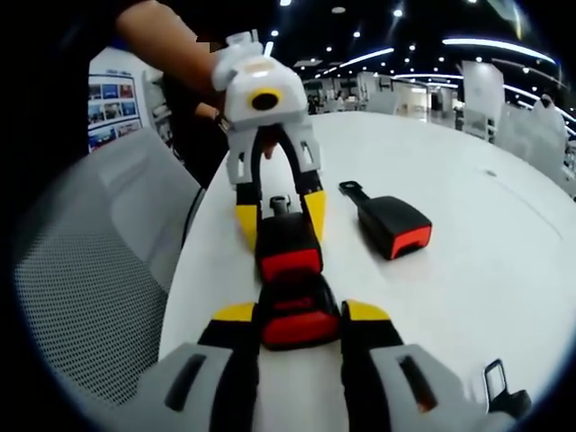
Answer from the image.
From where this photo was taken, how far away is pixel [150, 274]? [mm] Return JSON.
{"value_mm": 170}
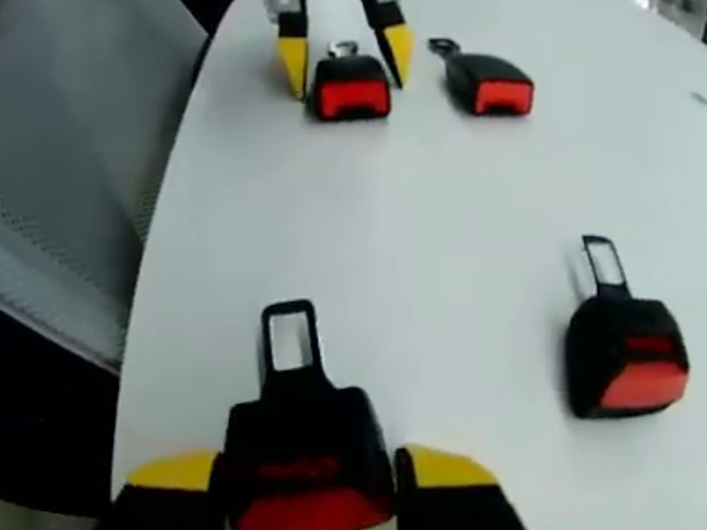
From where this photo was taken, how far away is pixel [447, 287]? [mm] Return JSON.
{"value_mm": 168}
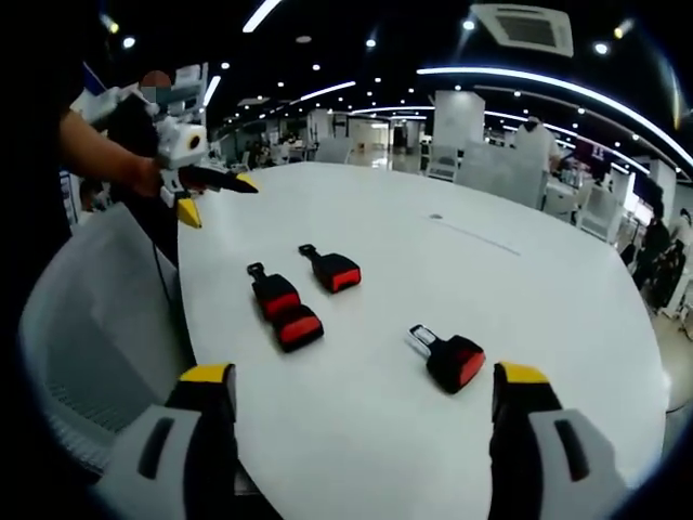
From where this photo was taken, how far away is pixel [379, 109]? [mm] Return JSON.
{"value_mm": 5353}
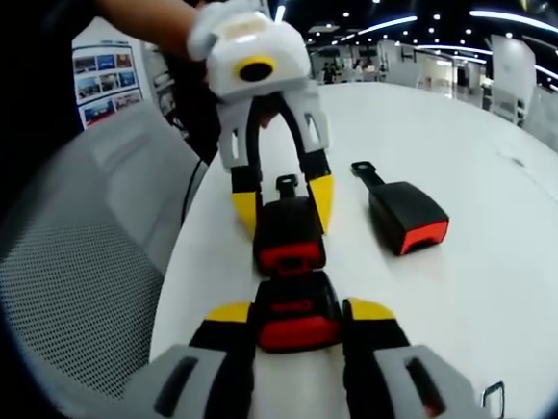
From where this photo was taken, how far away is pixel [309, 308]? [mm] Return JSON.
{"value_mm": 99}
